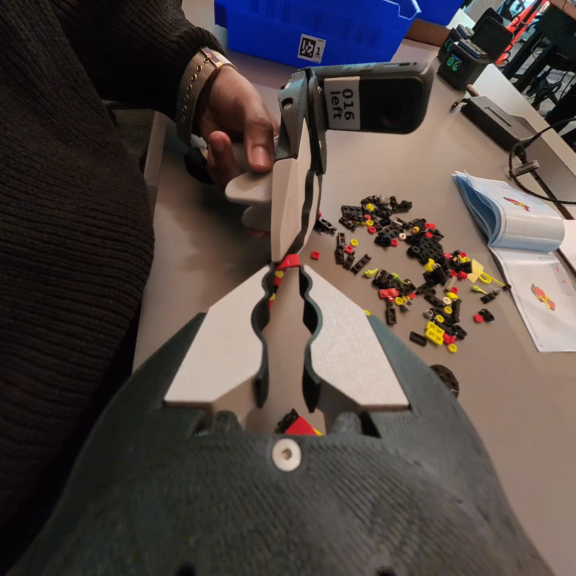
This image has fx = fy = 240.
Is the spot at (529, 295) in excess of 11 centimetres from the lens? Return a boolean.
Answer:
True
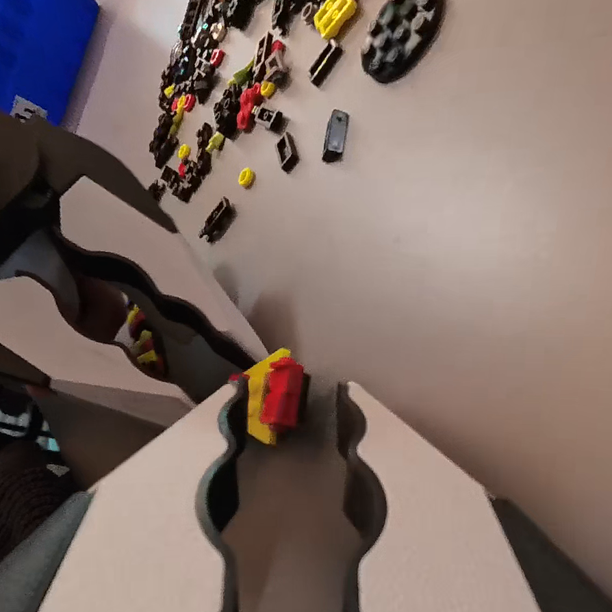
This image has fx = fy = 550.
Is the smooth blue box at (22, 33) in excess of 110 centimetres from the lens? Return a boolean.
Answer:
False
